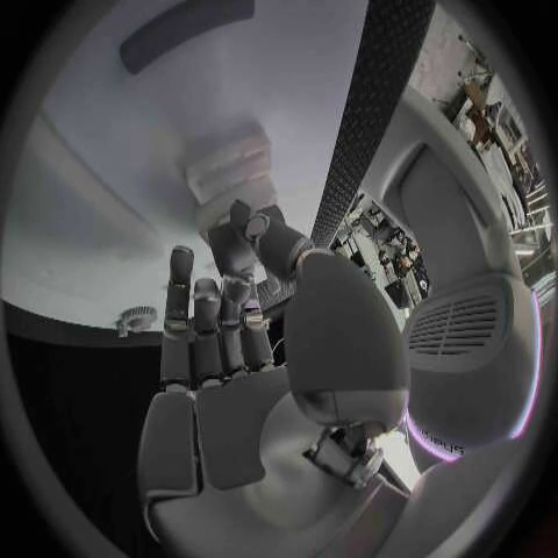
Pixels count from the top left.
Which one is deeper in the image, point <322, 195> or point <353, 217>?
point <353, 217>

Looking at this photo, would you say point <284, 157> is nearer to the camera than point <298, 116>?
No.

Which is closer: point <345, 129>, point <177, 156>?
point <177, 156>

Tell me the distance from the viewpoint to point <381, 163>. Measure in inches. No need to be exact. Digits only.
9

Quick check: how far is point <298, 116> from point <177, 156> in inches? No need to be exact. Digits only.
3

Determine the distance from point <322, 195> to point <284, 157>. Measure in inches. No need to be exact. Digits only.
4

